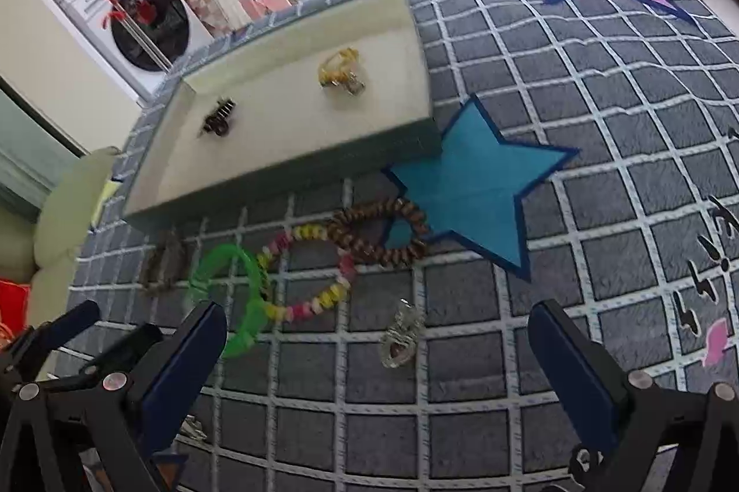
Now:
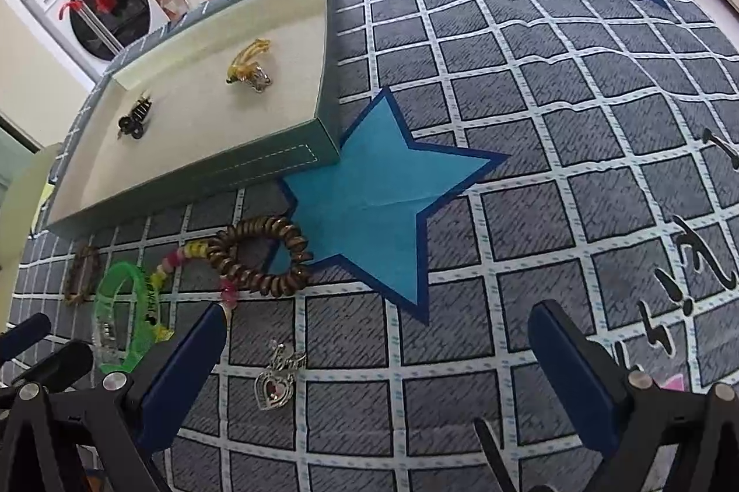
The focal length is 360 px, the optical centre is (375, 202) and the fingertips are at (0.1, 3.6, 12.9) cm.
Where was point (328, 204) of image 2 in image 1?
[435, 189]
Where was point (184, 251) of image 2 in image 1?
[294, 234]
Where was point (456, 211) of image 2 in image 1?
[544, 193]
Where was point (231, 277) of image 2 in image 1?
[353, 252]
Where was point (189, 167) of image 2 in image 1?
[291, 161]
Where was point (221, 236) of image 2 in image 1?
[341, 218]
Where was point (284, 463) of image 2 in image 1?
[404, 417]
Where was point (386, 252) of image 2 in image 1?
[491, 226]
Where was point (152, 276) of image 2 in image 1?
[259, 257]
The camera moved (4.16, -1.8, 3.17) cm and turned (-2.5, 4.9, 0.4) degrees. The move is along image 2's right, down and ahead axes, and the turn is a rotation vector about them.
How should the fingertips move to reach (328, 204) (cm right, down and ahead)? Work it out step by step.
Match in image 1: (435, 189)
Lens distortion: small
Without the rotation = (435, 189) rotated by (2.5, -4.9, -0.4) degrees = (404, 173)
Parallax in x = 404 - 328 = 76 px
Pixels from centre = 404 - 375 = 29 px
Depth = (focal length * move right - pixels from centre * move ahead) / parallax = (360 * 4.16 - 29 * 3.17) / 76 = (1497.6 - 91.93) / 76 = 1405.67 / 76 = 18.5 cm
Right of the camera = (x - centre x) * depth / focal length = (328 - 375) * 18.5 / 360 = -2.4 cm
Down from the camera = (y - centre y) * depth / focal length = (204 - 202) * 18.5 / 360 = 0.1 cm
From the fingertips = (right, down, depth) - fingertips = (-2.4, 0.1, 18.5) - (0.1, 3.6, 12.9) = (-2.5, -3.5, 5.6) cm
Would closing now pinch that exact spot? no
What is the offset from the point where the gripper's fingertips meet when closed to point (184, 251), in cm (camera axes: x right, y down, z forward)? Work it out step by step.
Match in image 1: (294, 234)
Lens distortion: too large to triangulate
Depth ~ 18.9 cm
Right of the camera ~ -11.3 cm
Down from the camera ~ 2.9 cm
From the fingertips = (right, down, depth) - fingertips = (-11.3, 2.9, 18.9) - (0.1, 3.6, 12.9) = (-11.4, -0.7, 6.0) cm
Would closing now pinch that exact spot? no
